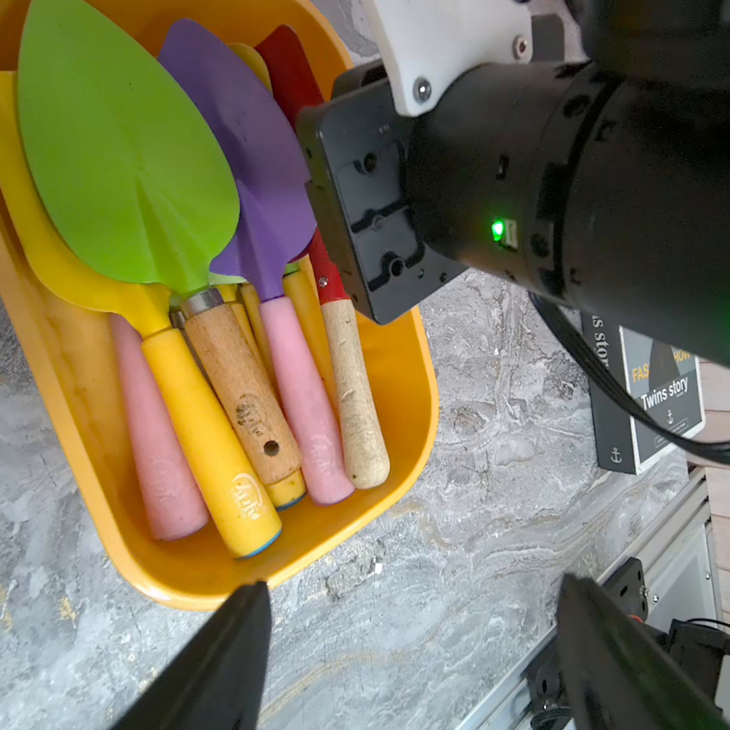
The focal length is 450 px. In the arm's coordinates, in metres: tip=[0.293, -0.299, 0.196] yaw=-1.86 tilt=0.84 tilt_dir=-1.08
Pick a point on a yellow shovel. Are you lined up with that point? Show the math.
Yellow shovel: pixel (200, 431)
Where the gripper would land, going straight down: (228, 486)
Gap right in the picture ≈ -0.012 m
Gap up in the picture ≈ 0.023 m
Picture right, in the arm's axes = (cos(yaw), sin(yaw)) = (cos(-1.86), sin(-1.86)) = (-0.285, -0.958)
Picture up, in the arm's axes = (-sin(yaw), cos(yaw)) = (0.958, -0.285)
Move = gap right × picture right + gap up × picture up = -0.012 × (-0.285, -0.958) + 0.023 × (0.958, -0.285) = (0.025, 0.005) m
New position = tip + move = (0.293, -0.299) + (0.025, 0.005) = (0.318, -0.294) m
Length of the move = √(0.025² + 0.005²) = 0.025 m
Lined up (within 0.02 m)? 0.025 ≥ 0.02, so no
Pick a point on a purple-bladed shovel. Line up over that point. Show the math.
Purple-bladed shovel: pixel (257, 159)
Where the gripper would land, going straight down: (228, 486)
Gap right in the picture ≈ 0.004 m
Gap up in the picture ≈ 0.135 m
Picture right, in the arm's axes = (cos(yaw), sin(yaw)) = (cos(-1.86), sin(-1.86)) = (-0.285, -0.958)
Picture up, in the arm's axes = (-sin(yaw), cos(yaw)) = (0.958, -0.285)
Move = gap right × picture right + gap up × picture up = 0.004 × (-0.285, -0.958) + 0.135 × (0.958, -0.285) = (0.128, -0.042) m
New position = tip + move = (0.293, -0.299) + (0.128, -0.042) = (0.421, -0.341) m
Length of the move = √(0.128² + (-0.042)²) = 0.135 m
Lined up before the move (within 0.02 m)? 0.135 ≥ 0.02, so no
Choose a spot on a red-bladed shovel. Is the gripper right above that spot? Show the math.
Red-bladed shovel: pixel (354, 384)
Where the gripper would land, going straight down: (228, 486)
Gap right in the picture ≈ 0.055 m
Gap up in the picture ≈ 0.042 m
Picture right, in the arm's axes = (cos(yaw), sin(yaw)) = (cos(-1.86), sin(-1.86)) = (-0.285, -0.958)
Picture up, in the arm's axes = (-sin(yaw), cos(yaw)) = (0.958, -0.285)
Move = gap right × picture right + gap up × picture up = 0.055 × (-0.285, -0.958) + 0.042 × (0.958, -0.285) = (0.025, -0.065) m
New position = tip + move = (0.293, -0.299) + (0.025, -0.065) = (0.318, -0.364) m
Length of the move = √(0.025² + (-0.065)²) = 0.070 m
Lined up (within 0.02 m)? 0.070 ≥ 0.02, so no
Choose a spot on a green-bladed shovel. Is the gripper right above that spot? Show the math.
Green-bladed shovel: pixel (123, 146)
Where the gripper would land, going straight down: (228, 486)
Gap right in the picture ≈ -0.046 m
Gap up in the picture ≈ 0.125 m
Picture right, in the arm's axes = (cos(yaw), sin(yaw)) = (cos(-1.86), sin(-1.86)) = (-0.285, -0.958)
Picture up, in the arm's axes = (-sin(yaw), cos(yaw)) = (0.958, -0.285)
Move = gap right × picture right + gap up × picture up = -0.046 × (-0.285, -0.958) + 0.125 × (0.958, -0.285) = (0.133, 0.008) m
New position = tip + move = (0.293, -0.299) + (0.133, 0.008) = (0.426, -0.291) m
Length of the move = √(0.133² + 0.008²) = 0.133 m
Lined up (within 0.02 m)? 0.133 ≥ 0.02, so no
